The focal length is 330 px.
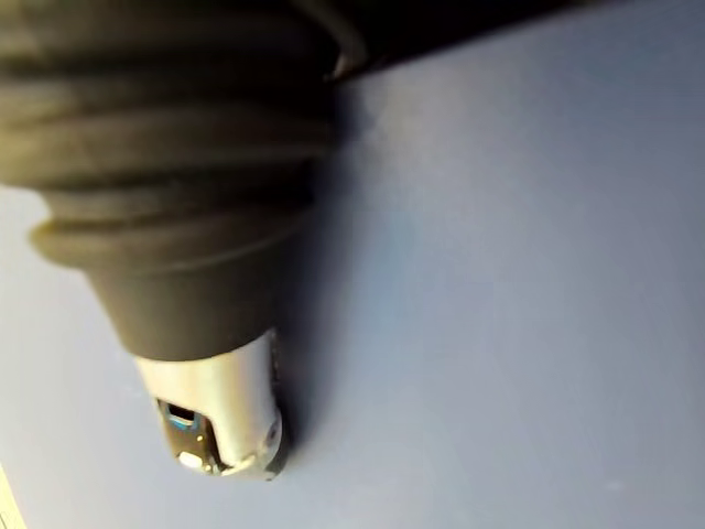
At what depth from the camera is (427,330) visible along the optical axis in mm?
75

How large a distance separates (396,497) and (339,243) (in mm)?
71

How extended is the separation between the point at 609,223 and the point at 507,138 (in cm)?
2.4

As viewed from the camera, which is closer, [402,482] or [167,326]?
[167,326]

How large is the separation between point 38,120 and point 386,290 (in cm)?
6.9

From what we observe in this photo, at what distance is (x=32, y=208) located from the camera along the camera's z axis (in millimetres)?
109

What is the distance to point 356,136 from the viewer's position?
0.071 metres

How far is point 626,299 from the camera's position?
0.062 m

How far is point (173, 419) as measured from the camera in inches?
3.11

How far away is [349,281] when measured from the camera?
0.078 meters

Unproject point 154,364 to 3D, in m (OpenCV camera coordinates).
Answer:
(-0.041, 0.018, 0.072)

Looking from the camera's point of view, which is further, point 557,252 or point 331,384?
point 331,384

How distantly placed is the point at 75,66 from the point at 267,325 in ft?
0.186

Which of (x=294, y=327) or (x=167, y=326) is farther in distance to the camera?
(x=294, y=327)

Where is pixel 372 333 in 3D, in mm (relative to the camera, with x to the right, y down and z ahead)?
(7, 13, 80)

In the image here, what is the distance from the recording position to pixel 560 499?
0.076 meters

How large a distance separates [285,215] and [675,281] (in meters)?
0.074

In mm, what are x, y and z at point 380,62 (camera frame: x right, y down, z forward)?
(8, -43, 66)

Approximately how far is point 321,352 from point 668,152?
0.267 ft

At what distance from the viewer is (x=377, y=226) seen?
7.3 centimetres

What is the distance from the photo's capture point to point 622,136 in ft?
0.189
